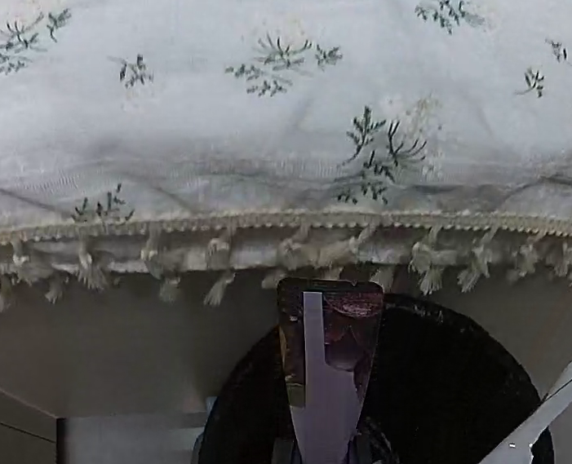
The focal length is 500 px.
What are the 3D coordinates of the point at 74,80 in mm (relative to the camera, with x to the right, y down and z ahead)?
(-82, -63, 181)

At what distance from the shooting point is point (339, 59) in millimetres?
199

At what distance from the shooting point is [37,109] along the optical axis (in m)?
0.173

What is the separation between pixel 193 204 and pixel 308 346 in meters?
0.091

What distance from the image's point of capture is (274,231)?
0.710 ft

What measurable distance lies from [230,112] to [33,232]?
0.092 meters

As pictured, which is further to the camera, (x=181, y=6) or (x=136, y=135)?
(x=181, y=6)

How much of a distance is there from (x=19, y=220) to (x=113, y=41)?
82 millimetres

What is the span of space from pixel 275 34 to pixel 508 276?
21.3 cm

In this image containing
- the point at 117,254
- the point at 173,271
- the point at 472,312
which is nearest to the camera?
the point at 117,254

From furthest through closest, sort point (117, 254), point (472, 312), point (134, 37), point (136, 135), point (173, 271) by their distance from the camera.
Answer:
point (472, 312) → point (173, 271) → point (117, 254) → point (134, 37) → point (136, 135)

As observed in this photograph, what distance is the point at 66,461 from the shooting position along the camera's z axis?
81.9 cm

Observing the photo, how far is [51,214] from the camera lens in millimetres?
183

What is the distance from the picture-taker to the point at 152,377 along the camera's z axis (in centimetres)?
56.4

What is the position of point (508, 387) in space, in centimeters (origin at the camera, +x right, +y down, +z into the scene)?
(17.9, 11.9, 36.0)

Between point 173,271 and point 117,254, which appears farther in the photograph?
point 173,271

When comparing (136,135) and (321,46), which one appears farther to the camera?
(321,46)

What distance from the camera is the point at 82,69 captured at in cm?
18.3

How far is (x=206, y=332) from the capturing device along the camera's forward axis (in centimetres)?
42.3

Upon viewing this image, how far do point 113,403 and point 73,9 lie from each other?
2.088ft

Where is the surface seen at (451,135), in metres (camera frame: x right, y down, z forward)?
(0.064, -0.040, 0.190)

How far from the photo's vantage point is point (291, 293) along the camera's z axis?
12.9cm
